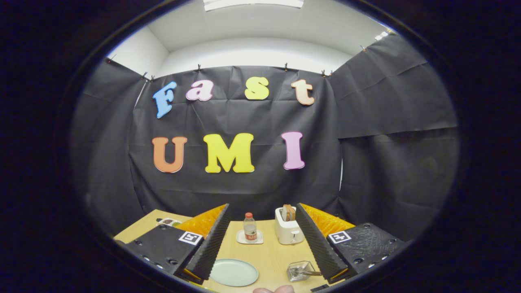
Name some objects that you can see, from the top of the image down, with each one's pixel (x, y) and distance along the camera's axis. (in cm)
- orange letter: [301, 88], 96.8 cm
- yellow letter: [257, 89], 93.8 cm
- pink letter: [202, 90], 87.2 cm
- blue letter: [165, 94], 82.6 cm
- pink letter: [292, 139], 91.1 cm
- orange letter: [159, 143], 77.8 cm
- yellow letter: [239, 150], 87.3 cm
- plastic bottle: [249, 224], 46.5 cm
- white toaster: [289, 232], 42.8 cm
- white tray: [240, 237], 51.8 cm

